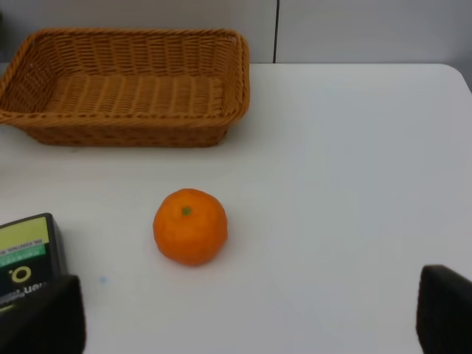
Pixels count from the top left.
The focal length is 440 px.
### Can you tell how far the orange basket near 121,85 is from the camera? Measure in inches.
The camera is 25.1 in from the orange basket near 121,85.

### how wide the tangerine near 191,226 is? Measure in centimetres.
Close to 7.0 cm.

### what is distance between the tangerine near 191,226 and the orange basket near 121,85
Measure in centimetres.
My estimate is 31.6 cm.

